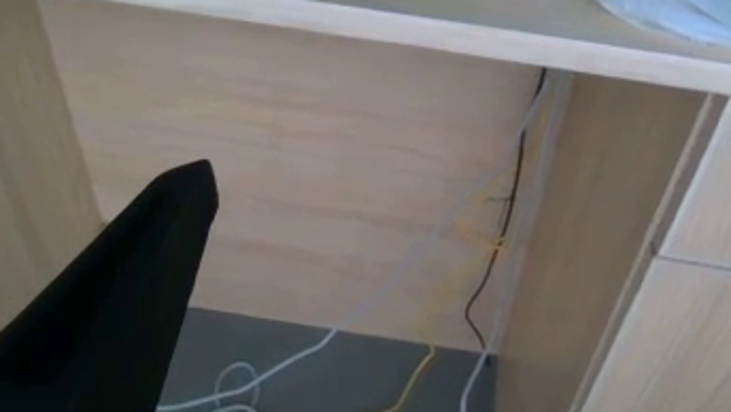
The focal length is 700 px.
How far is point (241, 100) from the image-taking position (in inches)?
40.52

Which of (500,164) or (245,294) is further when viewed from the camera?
(245,294)

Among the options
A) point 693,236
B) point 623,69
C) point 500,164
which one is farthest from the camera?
point 500,164

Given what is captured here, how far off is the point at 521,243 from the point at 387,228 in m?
0.218

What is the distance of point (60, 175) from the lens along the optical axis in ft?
3.626

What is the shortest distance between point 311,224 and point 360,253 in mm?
99

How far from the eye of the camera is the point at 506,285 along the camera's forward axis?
45.55 inches

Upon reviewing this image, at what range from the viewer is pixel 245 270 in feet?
4.232

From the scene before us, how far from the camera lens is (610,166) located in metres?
0.602

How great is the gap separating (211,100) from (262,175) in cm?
14.4

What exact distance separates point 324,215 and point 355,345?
0.973ft

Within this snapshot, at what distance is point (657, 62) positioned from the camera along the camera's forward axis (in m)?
0.348

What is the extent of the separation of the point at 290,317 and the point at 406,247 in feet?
1.050

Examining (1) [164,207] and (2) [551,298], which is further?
(2) [551,298]

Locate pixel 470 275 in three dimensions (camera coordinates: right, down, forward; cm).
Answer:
(18.4, 11.9, 119.0)

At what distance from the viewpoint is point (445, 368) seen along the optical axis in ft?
4.201

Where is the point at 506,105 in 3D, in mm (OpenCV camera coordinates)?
(196, -137, 944)

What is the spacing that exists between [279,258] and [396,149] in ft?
1.107

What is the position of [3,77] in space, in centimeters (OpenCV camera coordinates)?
(-45.6, -16.4, 94.8)

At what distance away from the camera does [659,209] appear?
45.1cm

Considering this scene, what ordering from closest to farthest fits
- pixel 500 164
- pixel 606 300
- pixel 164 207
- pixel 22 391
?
pixel 22 391 → pixel 164 207 → pixel 606 300 → pixel 500 164

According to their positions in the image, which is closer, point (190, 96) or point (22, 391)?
point (22, 391)

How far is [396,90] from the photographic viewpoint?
3.166 feet
